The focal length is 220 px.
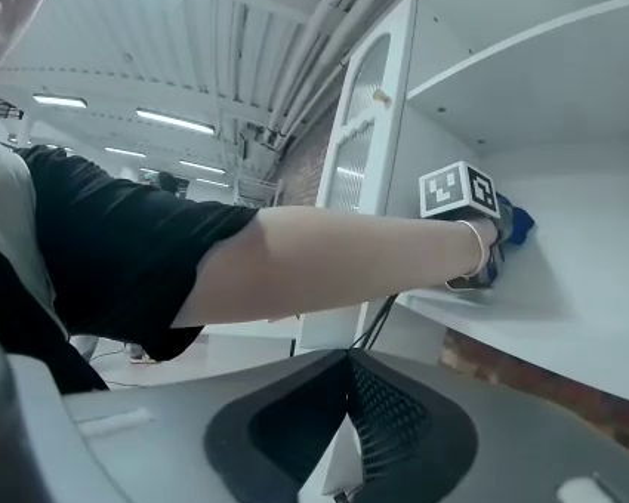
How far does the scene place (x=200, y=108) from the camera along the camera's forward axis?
267.5 centimetres

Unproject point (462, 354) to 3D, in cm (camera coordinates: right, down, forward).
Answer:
(34.2, 25.1, 43.4)

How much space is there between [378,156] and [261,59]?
2309 mm

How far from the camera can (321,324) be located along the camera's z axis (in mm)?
612

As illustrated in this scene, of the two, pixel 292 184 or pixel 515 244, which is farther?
pixel 292 184

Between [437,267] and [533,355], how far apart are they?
11.4 centimetres

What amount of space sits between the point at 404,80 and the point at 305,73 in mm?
1665

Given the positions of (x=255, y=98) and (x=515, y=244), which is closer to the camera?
(x=515, y=244)

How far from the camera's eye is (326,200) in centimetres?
54.2

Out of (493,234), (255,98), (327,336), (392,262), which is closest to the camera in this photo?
(392,262)

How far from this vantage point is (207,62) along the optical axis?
188.4 centimetres

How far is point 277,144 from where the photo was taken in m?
2.85

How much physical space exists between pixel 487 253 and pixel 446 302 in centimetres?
7.9

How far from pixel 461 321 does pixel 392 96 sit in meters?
0.35

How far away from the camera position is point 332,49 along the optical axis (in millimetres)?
1109

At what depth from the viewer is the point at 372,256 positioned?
174 millimetres

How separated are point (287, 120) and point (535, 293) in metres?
2.51

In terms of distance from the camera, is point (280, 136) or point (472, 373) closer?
point (472, 373)

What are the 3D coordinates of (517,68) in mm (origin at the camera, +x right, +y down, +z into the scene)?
(238, -227, 155)

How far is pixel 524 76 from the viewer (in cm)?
15.9

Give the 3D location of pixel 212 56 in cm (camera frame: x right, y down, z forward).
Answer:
(-111.8, -194.7, 178.7)

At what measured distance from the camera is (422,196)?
10.41 inches

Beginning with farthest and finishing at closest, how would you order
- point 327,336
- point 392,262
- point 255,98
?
1. point 255,98
2. point 327,336
3. point 392,262
